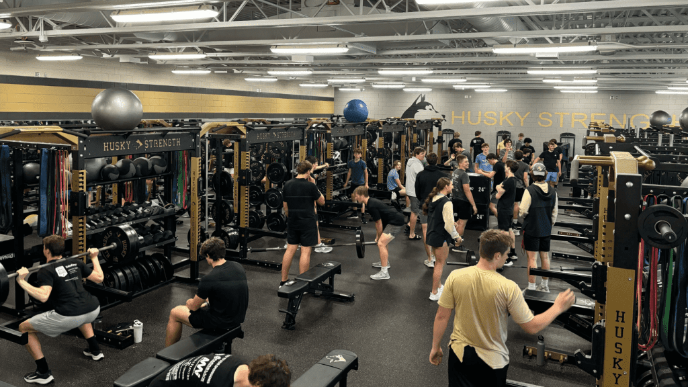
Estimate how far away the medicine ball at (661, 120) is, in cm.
803.1
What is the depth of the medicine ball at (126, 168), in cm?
577.3
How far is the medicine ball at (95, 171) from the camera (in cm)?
542.6
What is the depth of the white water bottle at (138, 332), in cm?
460.2
